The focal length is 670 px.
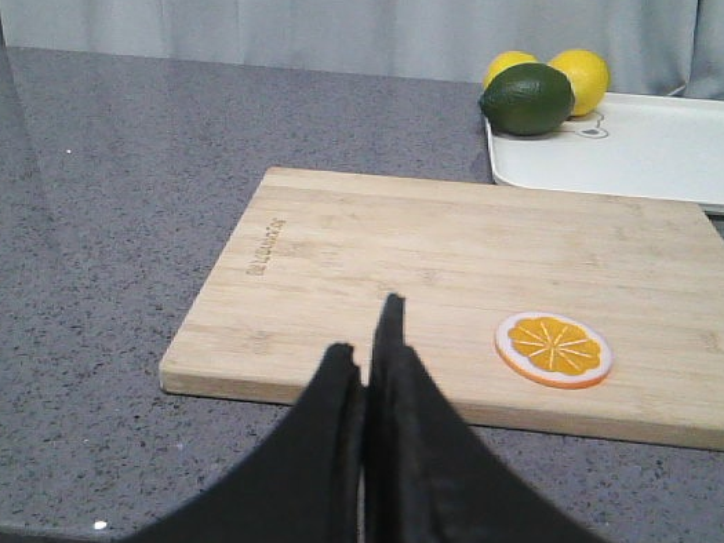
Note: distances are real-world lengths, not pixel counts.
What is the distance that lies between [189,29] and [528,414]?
0.653 m

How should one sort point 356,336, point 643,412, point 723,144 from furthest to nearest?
point 723,144
point 356,336
point 643,412

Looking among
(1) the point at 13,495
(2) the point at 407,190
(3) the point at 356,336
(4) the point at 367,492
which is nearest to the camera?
(4) the point at 367,492

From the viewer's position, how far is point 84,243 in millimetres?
453

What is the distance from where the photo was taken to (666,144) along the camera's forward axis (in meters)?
0.639

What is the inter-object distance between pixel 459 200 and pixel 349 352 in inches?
15.08

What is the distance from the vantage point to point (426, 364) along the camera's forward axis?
1.114 feet

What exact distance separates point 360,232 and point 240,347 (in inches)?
5.30

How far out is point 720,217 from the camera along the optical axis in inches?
20.44

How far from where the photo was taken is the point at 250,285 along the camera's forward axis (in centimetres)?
39.0

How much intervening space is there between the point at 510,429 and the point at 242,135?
15.82 inches

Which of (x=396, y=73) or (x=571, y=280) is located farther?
(x=396, y=73)

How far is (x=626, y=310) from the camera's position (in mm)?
383

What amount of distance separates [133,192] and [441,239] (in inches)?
9.54

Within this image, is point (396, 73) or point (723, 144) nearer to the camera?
point (723, 144)

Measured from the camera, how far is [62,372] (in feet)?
1.142

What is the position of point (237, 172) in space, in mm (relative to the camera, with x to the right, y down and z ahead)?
(-102, -81, 554)

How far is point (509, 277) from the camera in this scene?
1.335ft

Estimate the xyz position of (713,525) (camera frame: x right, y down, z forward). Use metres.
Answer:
(0.146, 0.105, 0.284)

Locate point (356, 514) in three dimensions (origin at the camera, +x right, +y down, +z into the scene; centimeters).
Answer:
(-0.1, 3.1, 8.8)

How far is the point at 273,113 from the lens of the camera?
675mm

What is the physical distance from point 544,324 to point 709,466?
10.0 centimetres

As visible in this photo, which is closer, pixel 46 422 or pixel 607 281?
pixel 46 422
